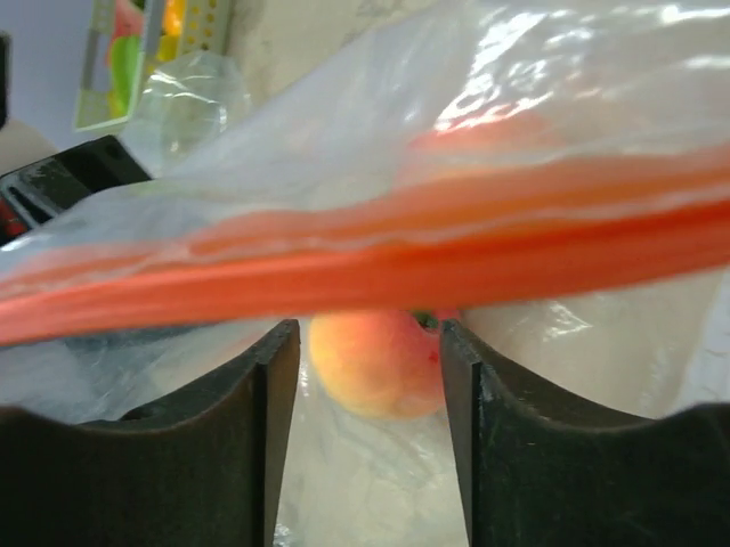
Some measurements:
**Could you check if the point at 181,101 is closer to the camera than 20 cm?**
No.

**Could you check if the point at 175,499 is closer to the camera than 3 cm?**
No.

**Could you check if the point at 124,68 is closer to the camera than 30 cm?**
No.

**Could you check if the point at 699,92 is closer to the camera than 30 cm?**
Yes.

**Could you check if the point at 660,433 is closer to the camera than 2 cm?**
No.

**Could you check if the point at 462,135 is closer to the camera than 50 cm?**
Yes.

